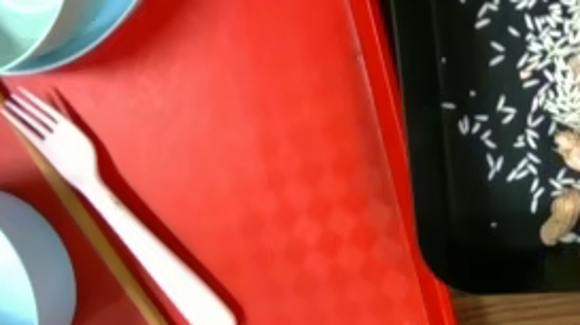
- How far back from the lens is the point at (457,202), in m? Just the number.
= 0.301
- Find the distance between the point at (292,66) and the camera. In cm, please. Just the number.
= 32.2
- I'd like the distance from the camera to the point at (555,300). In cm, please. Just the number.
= 29.2
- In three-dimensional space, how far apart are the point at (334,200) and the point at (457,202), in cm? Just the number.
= 5.8
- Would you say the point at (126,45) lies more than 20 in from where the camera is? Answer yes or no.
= no
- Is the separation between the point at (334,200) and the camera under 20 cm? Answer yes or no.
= no
